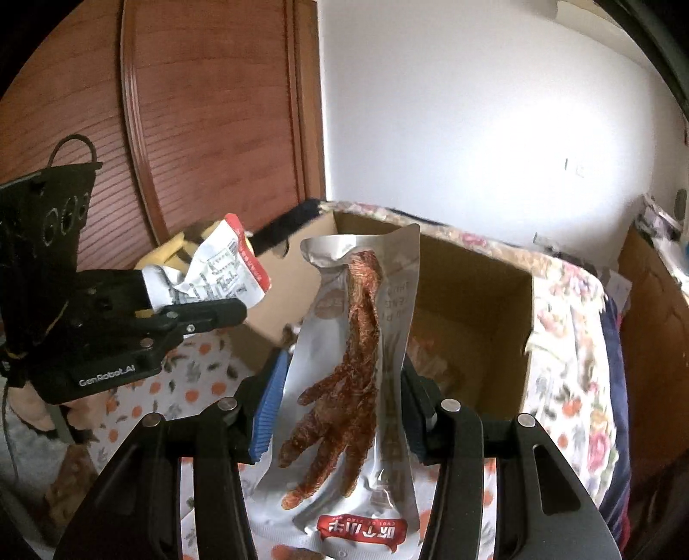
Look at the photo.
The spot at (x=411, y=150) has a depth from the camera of 1.72 m.
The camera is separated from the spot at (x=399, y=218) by 1.22 m.
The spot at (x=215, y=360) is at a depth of 0.33 m.
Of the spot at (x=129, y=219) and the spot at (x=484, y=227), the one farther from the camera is the spot at (x=484, y=227).
